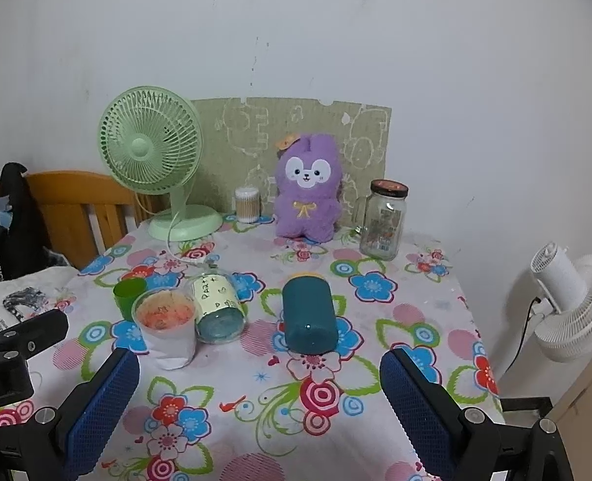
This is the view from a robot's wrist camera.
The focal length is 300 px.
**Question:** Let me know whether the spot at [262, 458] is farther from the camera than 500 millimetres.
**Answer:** No.

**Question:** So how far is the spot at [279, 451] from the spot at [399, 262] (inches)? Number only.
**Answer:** 17.1

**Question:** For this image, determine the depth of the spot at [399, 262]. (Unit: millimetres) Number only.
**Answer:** 576

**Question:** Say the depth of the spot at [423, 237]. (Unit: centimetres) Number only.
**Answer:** 68.3

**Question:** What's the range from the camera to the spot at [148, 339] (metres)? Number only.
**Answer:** 0.285

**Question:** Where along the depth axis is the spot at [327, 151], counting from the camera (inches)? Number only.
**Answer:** 24.1

